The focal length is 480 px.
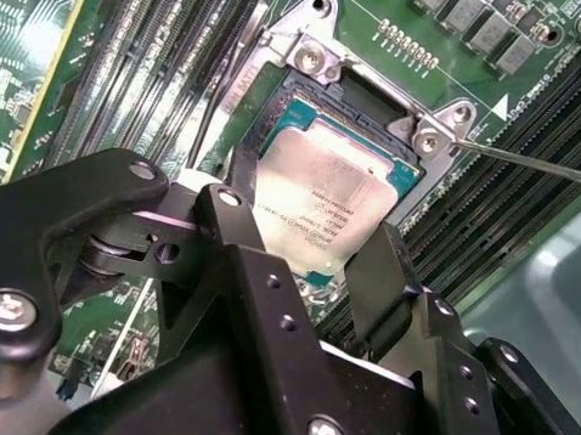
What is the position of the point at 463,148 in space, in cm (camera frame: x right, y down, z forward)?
(5.4, -2.1, 15.4)

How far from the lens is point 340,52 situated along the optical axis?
0.144 meters

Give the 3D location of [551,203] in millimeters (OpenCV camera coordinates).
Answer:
(92, -5, 172)

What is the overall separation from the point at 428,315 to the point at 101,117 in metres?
0.114

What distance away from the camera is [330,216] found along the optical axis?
150 mm

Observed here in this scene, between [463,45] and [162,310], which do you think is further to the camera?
[463,45]

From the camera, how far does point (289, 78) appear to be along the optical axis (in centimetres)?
14.8

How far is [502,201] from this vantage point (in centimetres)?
17.1

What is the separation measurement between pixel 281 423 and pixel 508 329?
5.83 inches

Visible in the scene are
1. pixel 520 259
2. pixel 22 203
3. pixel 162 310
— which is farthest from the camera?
pixel 520 259

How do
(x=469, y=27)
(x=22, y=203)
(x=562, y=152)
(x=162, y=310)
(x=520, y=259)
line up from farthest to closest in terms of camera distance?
1. (x=520, y=259)
2. (x=562, y=152)
3. (x=469, y=27)
4. (x=162, y=310)
5. (x=22, y=203)

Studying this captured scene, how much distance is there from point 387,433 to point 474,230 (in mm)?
120

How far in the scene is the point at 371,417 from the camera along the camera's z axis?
0.077m

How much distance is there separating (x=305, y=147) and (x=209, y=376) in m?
0.084

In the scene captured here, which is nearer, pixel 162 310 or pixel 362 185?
pixel 162 310

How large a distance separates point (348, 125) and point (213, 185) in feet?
0.192

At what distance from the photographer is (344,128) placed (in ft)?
0.480

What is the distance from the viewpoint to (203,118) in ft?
0.506

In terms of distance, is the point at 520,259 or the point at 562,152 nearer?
the point at 562,152

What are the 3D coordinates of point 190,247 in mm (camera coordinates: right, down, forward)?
(-22, 7, 105)

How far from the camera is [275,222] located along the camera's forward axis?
0.494 ft

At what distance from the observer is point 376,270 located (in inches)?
5.62

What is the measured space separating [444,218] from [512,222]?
0.027 m
